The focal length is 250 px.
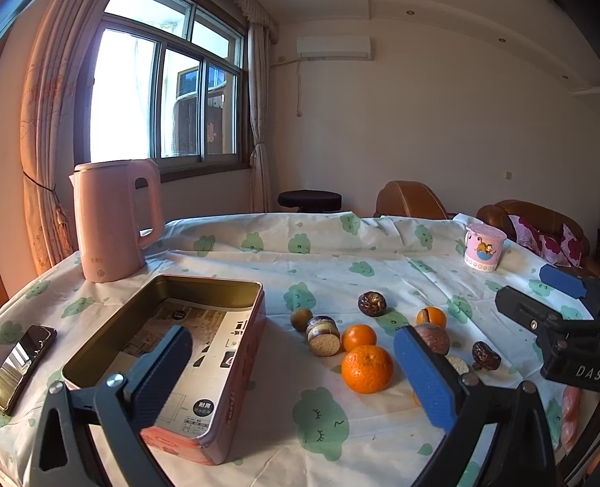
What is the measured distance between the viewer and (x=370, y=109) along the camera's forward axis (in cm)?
220.8

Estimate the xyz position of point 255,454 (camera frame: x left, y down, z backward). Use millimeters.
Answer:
(31, 150, -124)

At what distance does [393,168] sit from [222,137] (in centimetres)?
173.5

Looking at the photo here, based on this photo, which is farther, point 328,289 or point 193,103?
point 193,103

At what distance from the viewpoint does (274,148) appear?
2.564 metres

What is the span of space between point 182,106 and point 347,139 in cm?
164.2

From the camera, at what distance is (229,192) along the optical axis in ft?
6.783

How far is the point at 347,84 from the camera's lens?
217.4 centimetres

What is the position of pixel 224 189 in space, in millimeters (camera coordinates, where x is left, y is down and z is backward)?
(639, -464, -1994)

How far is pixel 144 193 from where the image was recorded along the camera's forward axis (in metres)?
1.155

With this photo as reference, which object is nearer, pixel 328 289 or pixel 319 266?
pixel 328 289

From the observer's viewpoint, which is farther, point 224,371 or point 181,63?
point 181,63

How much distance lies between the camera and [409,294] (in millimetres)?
338

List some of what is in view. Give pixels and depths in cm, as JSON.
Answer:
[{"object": "open pink rectangular metal tin", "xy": [204, 384], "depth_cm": 18.1}, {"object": "big orange mandarin", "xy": [366, 368], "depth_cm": 17.6}, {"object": "pink electric kettle", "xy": [111, 221], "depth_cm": 33.0}]

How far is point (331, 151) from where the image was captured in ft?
8.077

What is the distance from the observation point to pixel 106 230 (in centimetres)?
32.5

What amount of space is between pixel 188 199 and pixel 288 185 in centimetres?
135.2

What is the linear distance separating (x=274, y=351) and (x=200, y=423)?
0.110m
